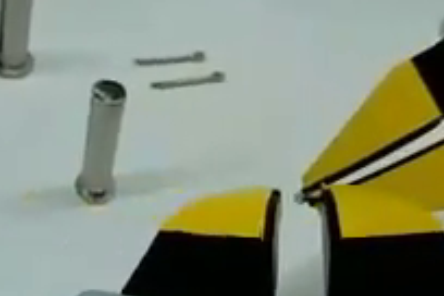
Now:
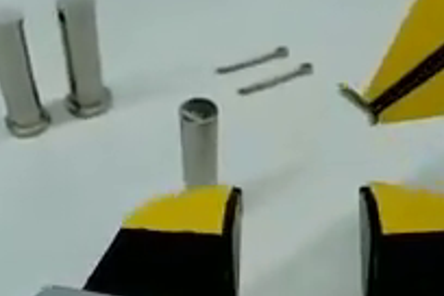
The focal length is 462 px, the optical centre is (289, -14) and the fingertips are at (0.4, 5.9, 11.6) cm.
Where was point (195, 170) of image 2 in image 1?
[96, 149]
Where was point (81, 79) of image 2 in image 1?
[9, 40]
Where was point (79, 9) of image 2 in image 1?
out of view
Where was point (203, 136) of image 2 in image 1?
[109, 116]
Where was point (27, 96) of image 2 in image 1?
out of view
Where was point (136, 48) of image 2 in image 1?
[66, 23]
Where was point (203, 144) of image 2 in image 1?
[107, 125]
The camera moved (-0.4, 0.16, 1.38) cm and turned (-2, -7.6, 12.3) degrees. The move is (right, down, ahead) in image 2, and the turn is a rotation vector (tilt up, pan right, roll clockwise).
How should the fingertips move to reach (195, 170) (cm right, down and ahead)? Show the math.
In image 1: (96, 149)
Lens distortion: too large to triangulate
Estimated depth ≈ 16.2 cm
Right of the camera ≈ -3.5 cm
Down from the camera ≈ 7.0 cm
Offset = (right, down, depth) - fingertips = (-3.5, 7.0, 16.2) - (0.4, 5.9, 11.6) = (-3.9, 1.1, 4.6) cm
Would the fingertips close on that exact spot? no
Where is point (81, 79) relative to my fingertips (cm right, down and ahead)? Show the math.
In image 1: (9, 40)
Lens distortion: too large to triangulate
Estimated depth ≈ 21.7 cm
Right of the camera ≈ -10.7 cm
Down from the camera ≈ 4.8 cm
Offset = (right, down, depth) - fingertips = (-10.7, 4.8, 21.7) - (0.4, 5.9, 11.6) = (-11.1, -1.1, 10.1) cm
Would the fingertips close on that exact spot? no
